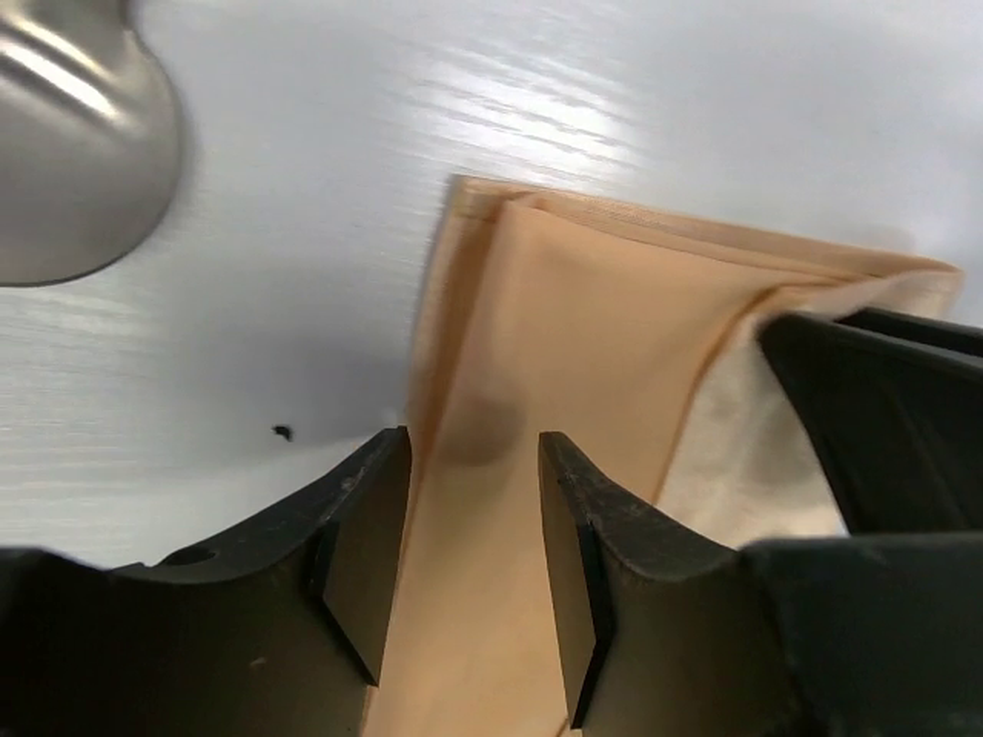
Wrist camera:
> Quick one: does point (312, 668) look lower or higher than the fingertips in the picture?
Lower
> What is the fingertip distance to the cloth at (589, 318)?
Approximately 0.047 metres
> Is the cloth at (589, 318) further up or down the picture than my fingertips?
Up
